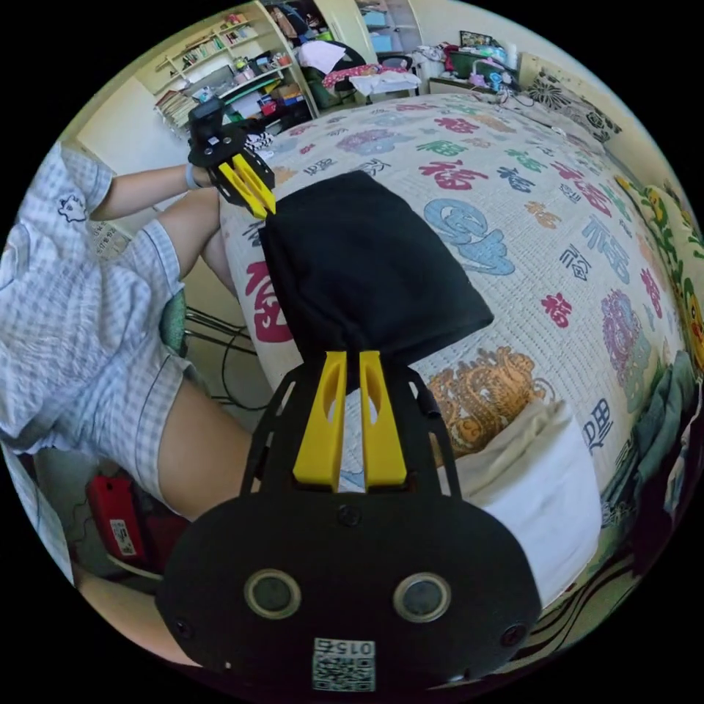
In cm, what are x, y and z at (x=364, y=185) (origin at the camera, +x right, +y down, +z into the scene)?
(1.8, -27.0, 25.8)

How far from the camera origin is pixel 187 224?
0.326m

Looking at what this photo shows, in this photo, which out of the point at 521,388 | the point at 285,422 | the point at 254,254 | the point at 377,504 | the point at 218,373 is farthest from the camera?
the point at 218,373

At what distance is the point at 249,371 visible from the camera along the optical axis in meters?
0.915

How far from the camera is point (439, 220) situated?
22.0 cm

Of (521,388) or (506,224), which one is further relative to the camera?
(506,224)

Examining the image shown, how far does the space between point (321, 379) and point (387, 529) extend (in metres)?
0.069

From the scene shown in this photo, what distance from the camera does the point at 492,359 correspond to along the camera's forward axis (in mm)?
173

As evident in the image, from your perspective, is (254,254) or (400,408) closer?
(400,408)

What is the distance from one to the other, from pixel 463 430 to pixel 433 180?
35.1 cm

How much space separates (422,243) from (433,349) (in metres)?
0.125

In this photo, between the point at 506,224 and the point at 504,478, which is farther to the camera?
the point at 506,224

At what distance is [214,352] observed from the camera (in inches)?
38.55

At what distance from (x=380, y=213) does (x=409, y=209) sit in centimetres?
4.2

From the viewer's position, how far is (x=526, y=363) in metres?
0.162

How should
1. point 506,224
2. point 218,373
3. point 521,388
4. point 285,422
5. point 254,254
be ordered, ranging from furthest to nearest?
point 218,373, point 254,254, point 506,224, point 521,388, point 285,422

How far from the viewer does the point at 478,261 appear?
7.76 inches

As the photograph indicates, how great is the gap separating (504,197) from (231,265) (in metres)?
0.471

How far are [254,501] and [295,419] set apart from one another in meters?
0.036

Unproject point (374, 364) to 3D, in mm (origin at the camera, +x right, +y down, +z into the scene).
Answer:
(11, 3, 105)

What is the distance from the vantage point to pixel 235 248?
12.42 inches

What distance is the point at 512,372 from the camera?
16.4 cm

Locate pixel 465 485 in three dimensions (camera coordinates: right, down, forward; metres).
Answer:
(0.083, 0.095, 0.122)
